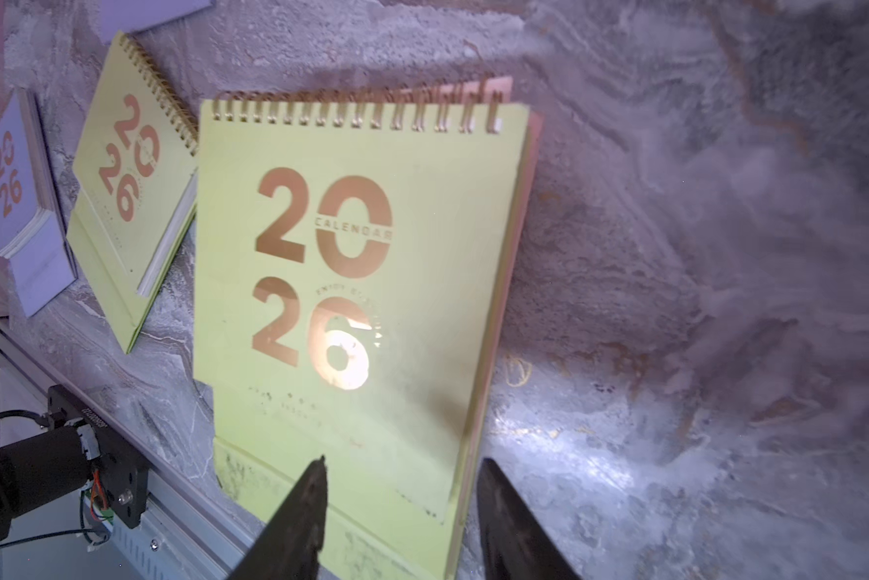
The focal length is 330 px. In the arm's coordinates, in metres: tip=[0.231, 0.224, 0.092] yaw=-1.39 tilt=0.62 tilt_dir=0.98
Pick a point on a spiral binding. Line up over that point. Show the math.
Spiral binding: pixel (182, 119)
Going straight down, the gripper lands at: (435, 435)
Gap right in the picture ≈ -0.211 m
Gap up in the picture ≈ 0.158 m
Picture right, in the arm's axes = (cos(yaw), sin(yaw)) = (cos(-1.39), sin(-1.39)) = (0.180, -0.984)
Picture up, in the arm's axes = (-sin(yaw), cos(yaw)) = (0.984, 0.180)
Move = gap right * picture right + gap up * picture up = -0.211 * (0.180, -0.984) + 0.158 * (0.984, 0.180) = (0.117, 0.236) m
Goal = tip + move = (0.231, 0.224) + (0.117, 0.236) = (0.348, 0.460) m
Distance to move = sqrt(0.117^2 + 0.236^2) = 0.263 m
Lined up before the move (within 0.02 m)? 0.263 >= 0.02, so no
